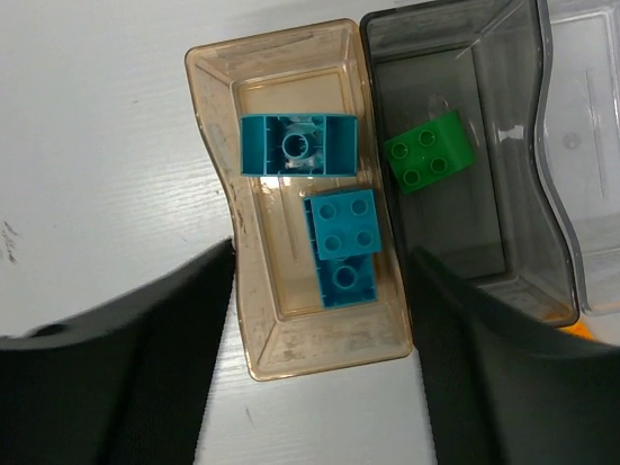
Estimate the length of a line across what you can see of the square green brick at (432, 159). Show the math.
True size ≈ 3.2 cm
Opposite edges: (417, 127), (441, 179)
Apparent size = √((441 - 417)² + (179 - 127)²) = 57 px
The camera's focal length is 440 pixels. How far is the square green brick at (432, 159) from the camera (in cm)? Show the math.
Distance from the camera = focal length × true size / apparent size = 440 × 3.2 / 57 = 24.7 cm
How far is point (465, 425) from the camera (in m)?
0.08
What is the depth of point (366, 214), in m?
0.22
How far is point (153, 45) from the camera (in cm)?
26.4
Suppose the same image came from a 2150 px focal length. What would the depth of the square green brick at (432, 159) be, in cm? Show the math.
Distance from the camera = focal length × true size / apparent size = 2150 × 3.2 / 57 = 120.7 cm
